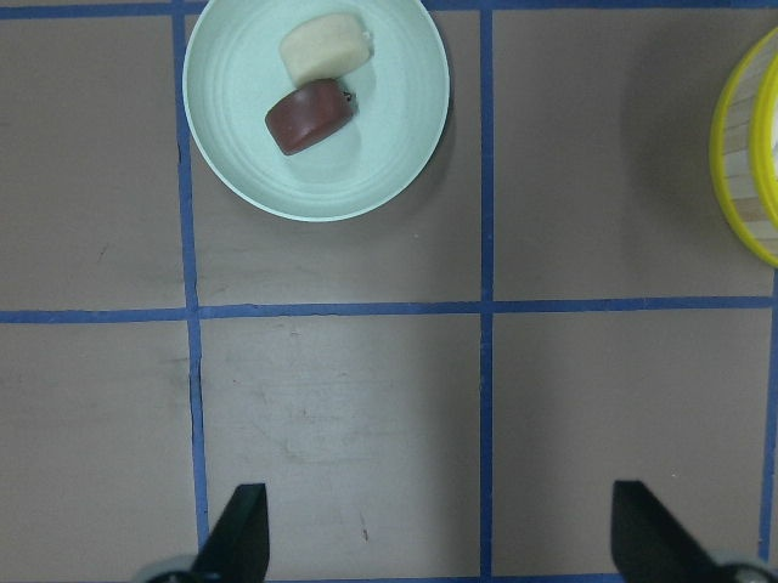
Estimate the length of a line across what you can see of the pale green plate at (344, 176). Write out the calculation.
Actual size ≈ 19.6 cm
Edge pixels: (186, 110), (446, 110)
Size in pixels = 446 − 186 = 260 px
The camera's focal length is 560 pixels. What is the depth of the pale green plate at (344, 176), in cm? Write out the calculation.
Distance from the camera = focal length × actual size ÷ size in pixels = 560 × 19.6 ÷ 260 = 42.2 cm
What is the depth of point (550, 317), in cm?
46.3
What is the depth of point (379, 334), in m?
0.464
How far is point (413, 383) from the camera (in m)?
0.468
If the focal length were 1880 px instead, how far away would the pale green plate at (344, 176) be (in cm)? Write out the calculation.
Distance from the camera = focal length × actual size ÷ size in pixels = 1880 × 19.6 ÷ 260 = 141.7 cm
